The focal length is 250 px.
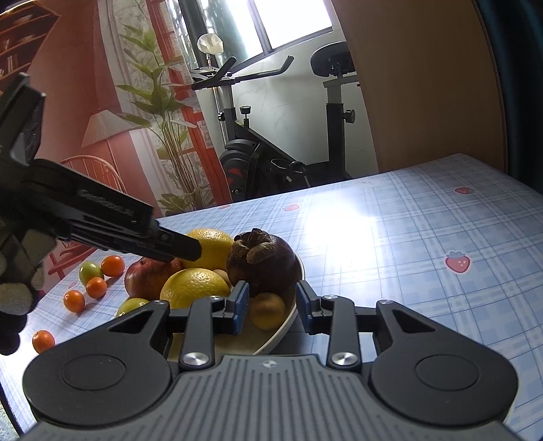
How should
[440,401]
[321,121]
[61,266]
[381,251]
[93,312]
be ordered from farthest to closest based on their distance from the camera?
[321,121] → [61,266] → [93,312] → [381,251] → [440,401]

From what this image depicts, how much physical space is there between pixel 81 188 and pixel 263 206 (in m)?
0.362

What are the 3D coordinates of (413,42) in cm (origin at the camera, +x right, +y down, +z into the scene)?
(28.5, -35.8, 34.1)

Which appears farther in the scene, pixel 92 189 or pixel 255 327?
pixel 255 327

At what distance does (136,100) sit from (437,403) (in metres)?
1.213

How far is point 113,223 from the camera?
0.393ft

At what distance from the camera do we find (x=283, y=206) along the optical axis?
16.66 inches

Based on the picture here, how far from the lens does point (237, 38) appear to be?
136.9 cm

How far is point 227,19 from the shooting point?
4.372 feet

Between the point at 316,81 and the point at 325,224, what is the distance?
1.065 metres

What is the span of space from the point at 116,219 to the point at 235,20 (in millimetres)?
1834

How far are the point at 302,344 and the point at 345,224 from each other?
0.575ft

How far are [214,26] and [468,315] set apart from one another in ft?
6.725

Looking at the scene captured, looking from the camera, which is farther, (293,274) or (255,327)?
(293,274)

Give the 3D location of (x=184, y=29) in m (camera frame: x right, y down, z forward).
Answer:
(-0.633, -1.454, 1.400)

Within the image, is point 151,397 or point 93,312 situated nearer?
point 151,397

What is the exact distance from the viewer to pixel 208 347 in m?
0.062

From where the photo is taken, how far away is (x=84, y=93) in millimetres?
721

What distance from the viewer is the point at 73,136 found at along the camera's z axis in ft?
2.387

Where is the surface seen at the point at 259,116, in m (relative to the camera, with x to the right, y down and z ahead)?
(-0.060, -0.643, 1.425)

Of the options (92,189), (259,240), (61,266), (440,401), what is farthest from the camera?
(61,266)

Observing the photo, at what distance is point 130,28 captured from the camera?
78.7 cm

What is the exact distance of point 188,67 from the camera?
1.058 meters
